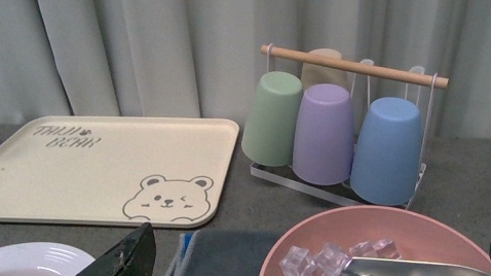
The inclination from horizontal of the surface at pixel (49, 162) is 2°.
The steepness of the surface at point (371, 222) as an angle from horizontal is 75°.
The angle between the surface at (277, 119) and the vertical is 1°.
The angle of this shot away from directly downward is 60°.
